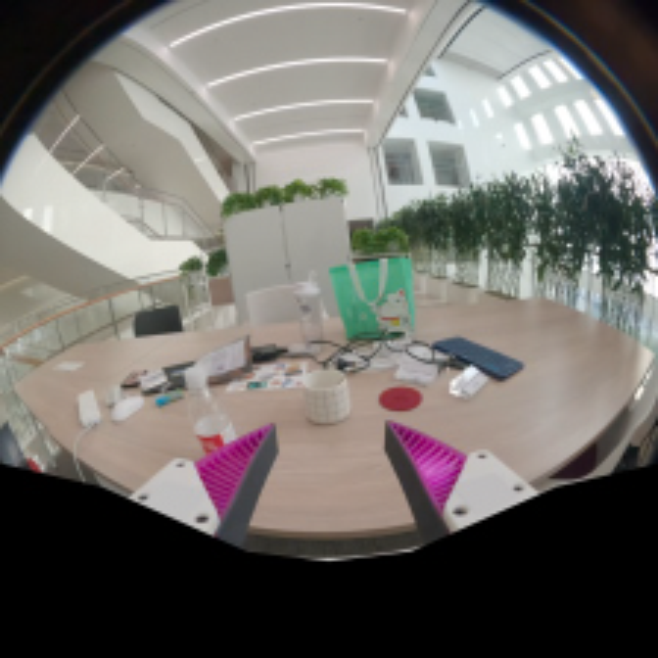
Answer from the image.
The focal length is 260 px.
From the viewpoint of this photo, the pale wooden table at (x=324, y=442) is 0.4 metres away.
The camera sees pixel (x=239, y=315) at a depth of 3.2 metres.
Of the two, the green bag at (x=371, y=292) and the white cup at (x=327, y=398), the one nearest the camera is the white cup.
